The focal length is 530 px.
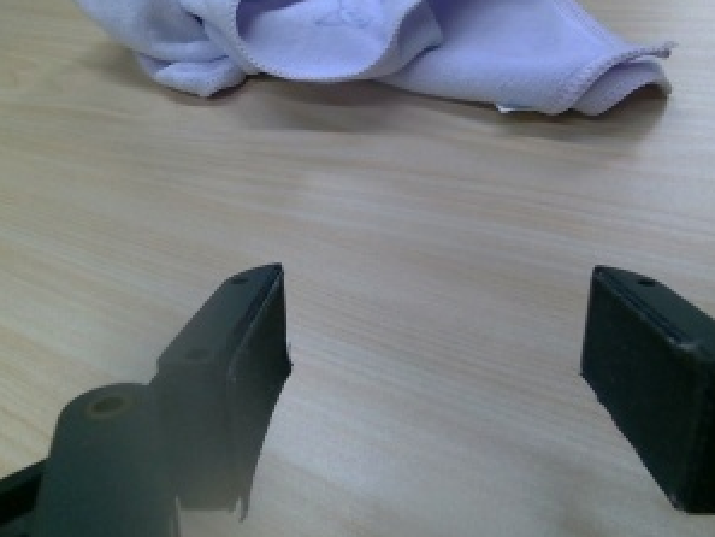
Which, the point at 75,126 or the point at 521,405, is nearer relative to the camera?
the point at 521,405

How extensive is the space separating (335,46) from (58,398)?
17.4 cm

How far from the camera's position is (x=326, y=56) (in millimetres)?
233

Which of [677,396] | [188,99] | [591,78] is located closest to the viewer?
[677,396]

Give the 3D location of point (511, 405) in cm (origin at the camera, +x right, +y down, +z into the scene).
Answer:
(4.2, 3.8, 14.1)

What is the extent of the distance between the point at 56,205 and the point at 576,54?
230 millimetres

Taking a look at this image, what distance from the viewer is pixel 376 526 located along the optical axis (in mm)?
127

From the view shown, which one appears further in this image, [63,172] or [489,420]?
[63,172]

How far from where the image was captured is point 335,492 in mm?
134

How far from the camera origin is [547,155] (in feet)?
0.667

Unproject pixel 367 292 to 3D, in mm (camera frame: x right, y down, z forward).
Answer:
(4, 8, 175)

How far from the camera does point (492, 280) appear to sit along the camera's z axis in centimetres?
16.9

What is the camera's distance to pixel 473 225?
18.6 centimetres

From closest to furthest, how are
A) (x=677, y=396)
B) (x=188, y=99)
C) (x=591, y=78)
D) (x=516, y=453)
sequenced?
(x=677, y=396), (x=516, y=453), (x=591, y=78), (x=188, y=99)

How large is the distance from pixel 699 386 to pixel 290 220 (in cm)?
16.1

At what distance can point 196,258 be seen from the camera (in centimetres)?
20.1

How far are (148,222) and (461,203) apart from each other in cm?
12.7

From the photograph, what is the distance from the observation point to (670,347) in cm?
6.9

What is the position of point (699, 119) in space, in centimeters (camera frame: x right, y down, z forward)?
(13.7, -6.0, 20.1)

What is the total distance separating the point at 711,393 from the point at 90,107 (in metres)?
0.318

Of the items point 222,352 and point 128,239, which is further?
point 128,239

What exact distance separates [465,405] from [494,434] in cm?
1.1

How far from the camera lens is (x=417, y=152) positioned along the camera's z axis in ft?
0.718
